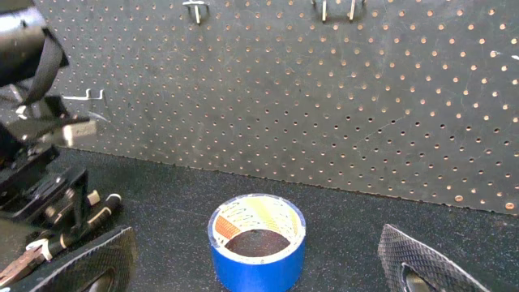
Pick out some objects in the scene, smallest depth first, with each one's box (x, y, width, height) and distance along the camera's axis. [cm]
blue tape roll: [208, 194, 98, 98]; 22.6 cm
pliers: [0, 194, 122, 94]; 27.9 cm
black pegboard: [36, 0, 483, 214]; 29.9 cm

